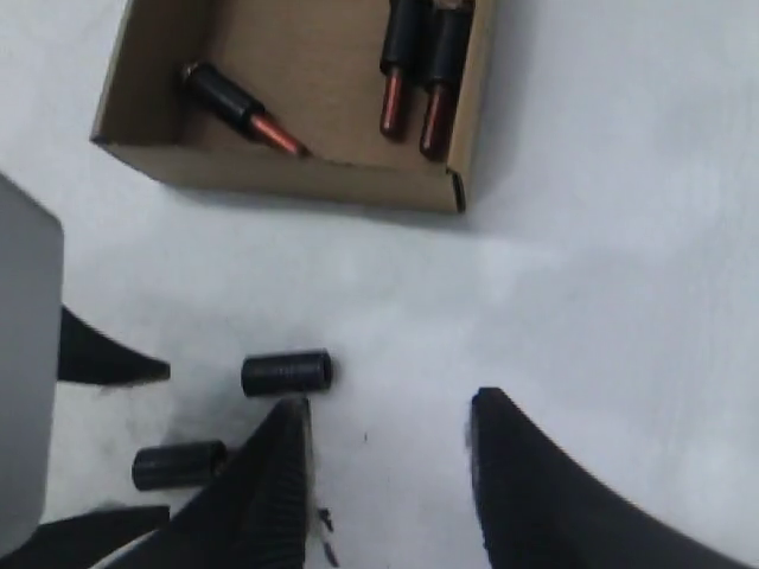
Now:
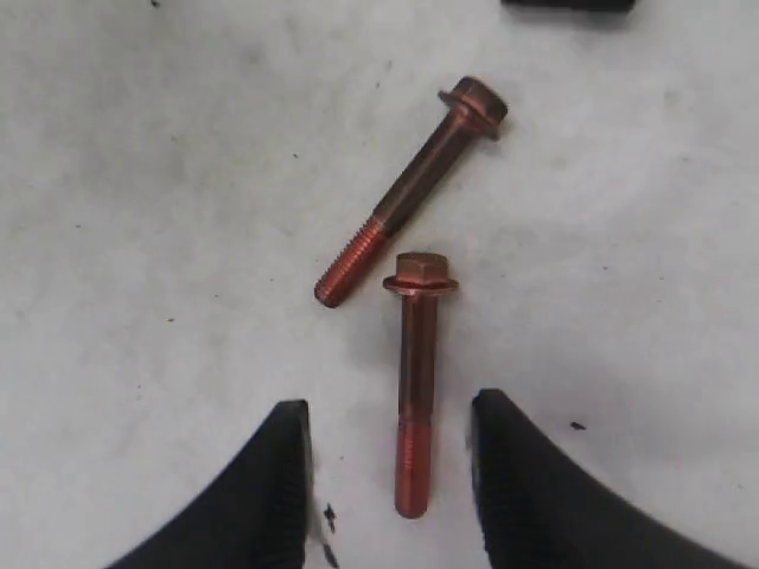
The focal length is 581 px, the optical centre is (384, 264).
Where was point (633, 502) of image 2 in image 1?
out of view
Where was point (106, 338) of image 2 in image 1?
out of view
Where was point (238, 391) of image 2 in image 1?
out of view
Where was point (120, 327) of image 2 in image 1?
out of view
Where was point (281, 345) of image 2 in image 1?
out of view
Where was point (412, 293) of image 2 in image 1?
out of view
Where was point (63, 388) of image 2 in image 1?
out of view
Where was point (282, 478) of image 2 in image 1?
on the gripper
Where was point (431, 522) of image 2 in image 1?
out of view
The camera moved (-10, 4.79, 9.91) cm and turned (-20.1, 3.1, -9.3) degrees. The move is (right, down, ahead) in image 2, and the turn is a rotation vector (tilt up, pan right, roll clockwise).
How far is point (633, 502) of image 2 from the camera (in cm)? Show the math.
Same point in image 1: out of view, so can't triangulate
Depth by eye ≈ 16.6 cm
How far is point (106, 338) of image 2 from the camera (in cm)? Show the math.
Same point in image 1: out of view, so can't triangulate
Depth by eye ≈ 18.2 cm
